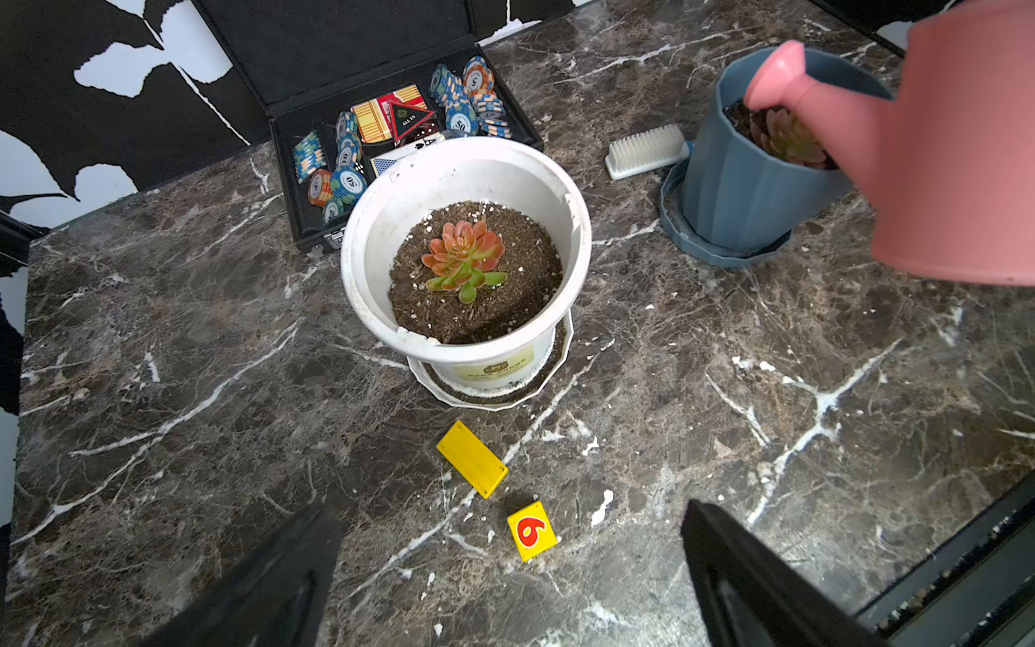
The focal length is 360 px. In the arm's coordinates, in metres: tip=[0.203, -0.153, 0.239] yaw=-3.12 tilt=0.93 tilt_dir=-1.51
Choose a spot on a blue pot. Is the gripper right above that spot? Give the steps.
Blue pot: at (739, 184)
Going straight down, the gripper lands at: (522, 511)
Offset right in the picture ≈ 0.184 m
Offset up in the picture ≈ 0.222 m
Picture right, in the arm's axes = (cos(yaw), sin(yaw)) = (cos(-3.12), sin(-3.12)) = (-1.000, -0.022)
Picture up, in the arm's axes = (-sin(yaw), cos(yaw)) = (0.022, -1.000)
Move = offset right × picture right + offset up × picture up = 0.184 × (-1.000, -0.022) + 0.222 × (0.022, -1.000) = (-0.179, -0.226) m
Target = tip + move = (0.203, -0.153) + (-0.179, -0.226) = (0.024, -0.379) m
Length of the move = √((-0.179)² + (-0.226)²) = 0.288 m
Lined up (within 0.02 m)? 0.288 ≥ 0.02, so no
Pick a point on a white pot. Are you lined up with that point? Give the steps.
White pot: at (370, 250)
Going straight down, the gripper lands at: (522, 511)
Offset right in the picture ≈ -0.102 m
Offset up in the picture ≈ 0.153 m
Picture right, in the arm's axes = (cos(yaw), sin(yaw)) = (cos(-3.12), sin(-3.12)) = (-1.000, -0.022)
Picture up, in the arm's axes = (-sin(yaw), cos(yaw)) = (0.022, -1.000)
Move = offset right × picture right + offset up × picture up = -0.102 × (-1.000, -0.022) + 0.153 × (0.022, -1.000) = (0.105, -0.151) m
Target = tip + move = (0.203, -0.153) + (0.105, -0.151) = (0.308, -0.304) m
Length of the move = √(0.105² + (-0.151)²) = 0.184 m
Lined up (within 0.02 m)? 0.184 ≥ 0.02, so no
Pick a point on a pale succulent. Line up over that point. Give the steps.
Pale succulent: at (788, 136)
Going straight down, the gripper lands at: (522, 511)
Offset right in the picture ≈ 0.229 m
Offset up in the picture ≈ 0.260 m
Picture right, in the arm's axes = (cos(yaw), sin(yaw)) = (cos(-3.12), sin(-3.12)) = (-1.000, -0.022)
Picture up, in the arm's axes = (-sin(yaw), cos(yaw)) = (0.022, -1.000)
Move = offset right × picture right + offset up × picture up = 0.229 × (-1.000, -0.022) + 0.260 × (0.022, -1.000) = (-0.223, -0.265) m
Target = tip + move = (0.203, -0.153) + (-0.223, -0.265) = (-0.020, -0.418) m
Length of the move = √((-0.223)² + (-0.265)²) = 0.346 m
Lined up already (within 0.02 m)? 0.346 ≥ 0.02, so no
